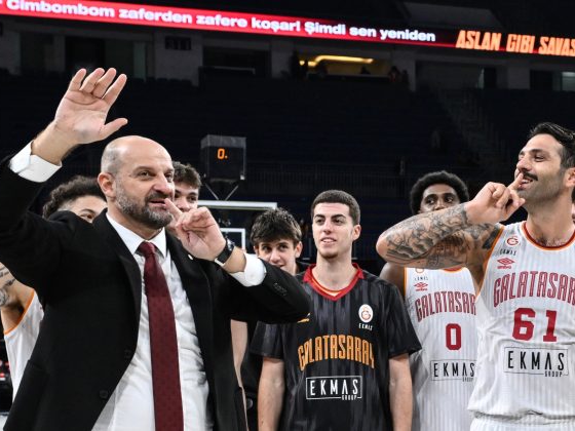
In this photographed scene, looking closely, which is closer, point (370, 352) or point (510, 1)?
point (370, 352)

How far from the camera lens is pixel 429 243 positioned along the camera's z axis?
171 inches

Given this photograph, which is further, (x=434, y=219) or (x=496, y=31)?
(x=496, y=31)

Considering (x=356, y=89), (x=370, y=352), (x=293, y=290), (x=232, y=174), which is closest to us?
(x=293, y=290)

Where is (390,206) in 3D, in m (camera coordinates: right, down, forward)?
(2.52, -0.21, 23.53)

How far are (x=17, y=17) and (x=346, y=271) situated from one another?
23.0m

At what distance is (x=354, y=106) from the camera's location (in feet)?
89.3

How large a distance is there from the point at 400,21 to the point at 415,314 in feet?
78.1

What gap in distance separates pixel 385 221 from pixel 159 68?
874 centimetres

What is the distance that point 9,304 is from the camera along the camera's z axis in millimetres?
3830

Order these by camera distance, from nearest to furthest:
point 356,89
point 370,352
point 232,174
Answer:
1. point 370,352
2. point 232,174
3. point 356,89

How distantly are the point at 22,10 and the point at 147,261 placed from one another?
74.0 ft

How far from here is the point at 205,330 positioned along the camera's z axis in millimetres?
3490

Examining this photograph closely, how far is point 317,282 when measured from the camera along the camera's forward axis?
543 cm

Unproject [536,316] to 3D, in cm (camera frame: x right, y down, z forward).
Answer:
(111, 45, 427)

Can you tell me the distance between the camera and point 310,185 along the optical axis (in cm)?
2337

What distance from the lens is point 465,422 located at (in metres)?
5.38

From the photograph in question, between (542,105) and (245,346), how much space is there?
2496cm

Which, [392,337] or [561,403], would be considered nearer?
[561,403]

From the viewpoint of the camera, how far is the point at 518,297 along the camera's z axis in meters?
4.30

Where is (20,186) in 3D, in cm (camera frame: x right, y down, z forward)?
(-83, -9, 304)

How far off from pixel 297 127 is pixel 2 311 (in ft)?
72.9

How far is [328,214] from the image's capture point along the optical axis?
17.6 ft
